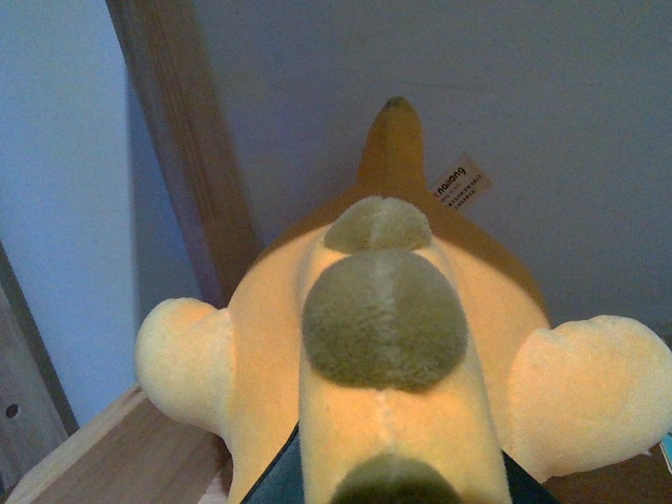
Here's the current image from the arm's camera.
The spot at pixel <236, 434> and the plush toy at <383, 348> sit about 7.8cm from each other.
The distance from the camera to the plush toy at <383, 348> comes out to 5.9cm.
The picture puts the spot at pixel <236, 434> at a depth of 11.8cm.
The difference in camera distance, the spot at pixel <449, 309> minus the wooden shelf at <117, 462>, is -12.3cm.
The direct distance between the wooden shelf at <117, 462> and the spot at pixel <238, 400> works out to 11.0cm.
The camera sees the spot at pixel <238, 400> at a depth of 12.1cm.
